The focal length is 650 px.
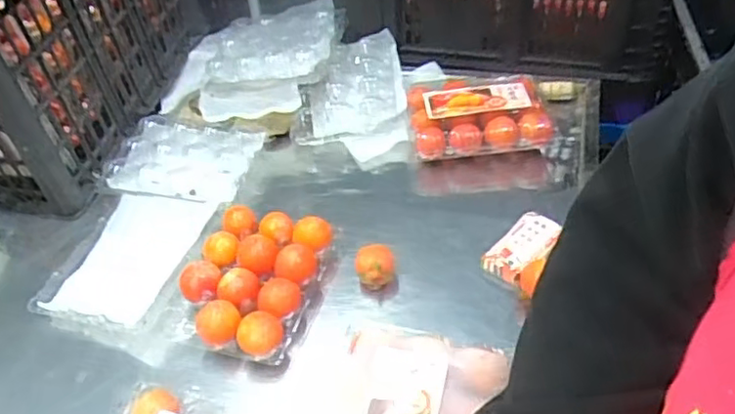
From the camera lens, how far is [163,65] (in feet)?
3.289

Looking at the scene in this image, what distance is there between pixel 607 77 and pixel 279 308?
2.033 feet

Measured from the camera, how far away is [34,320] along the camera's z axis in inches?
27.90

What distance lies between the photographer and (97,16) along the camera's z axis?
852mm

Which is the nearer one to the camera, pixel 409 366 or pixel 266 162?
pixel 409 366

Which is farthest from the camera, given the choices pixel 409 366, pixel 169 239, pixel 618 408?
pixel 169 239

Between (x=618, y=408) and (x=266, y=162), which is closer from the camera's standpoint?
(x=618, y=408)

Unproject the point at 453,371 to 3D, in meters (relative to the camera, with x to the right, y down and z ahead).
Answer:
(0.068, 0.129, 0.508)

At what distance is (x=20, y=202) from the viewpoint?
0.845 metres

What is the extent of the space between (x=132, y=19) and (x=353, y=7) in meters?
0.322

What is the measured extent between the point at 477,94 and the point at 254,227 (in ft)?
1.152

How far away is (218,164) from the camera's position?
848 mm

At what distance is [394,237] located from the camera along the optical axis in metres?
0.759

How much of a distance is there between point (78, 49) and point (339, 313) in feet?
1.586

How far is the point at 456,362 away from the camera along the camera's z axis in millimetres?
513

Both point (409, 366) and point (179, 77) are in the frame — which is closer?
point (409, 366)

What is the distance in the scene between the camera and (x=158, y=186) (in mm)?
841

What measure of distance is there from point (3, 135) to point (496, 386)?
0.621 metres

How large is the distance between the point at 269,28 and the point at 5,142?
37.8cm

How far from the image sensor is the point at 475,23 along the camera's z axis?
97.6 centimetres

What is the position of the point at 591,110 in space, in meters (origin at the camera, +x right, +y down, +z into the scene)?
(0.319, -0.137, 0.919)

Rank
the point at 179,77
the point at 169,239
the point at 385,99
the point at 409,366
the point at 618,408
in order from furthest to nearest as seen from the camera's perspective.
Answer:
the point at 179,77 → the point at 385,99 → the point at 169,239 → the point at 409,366 → the point at 618,408

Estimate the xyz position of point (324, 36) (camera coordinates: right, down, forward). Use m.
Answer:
(-0.059, -0.237, 0.899)
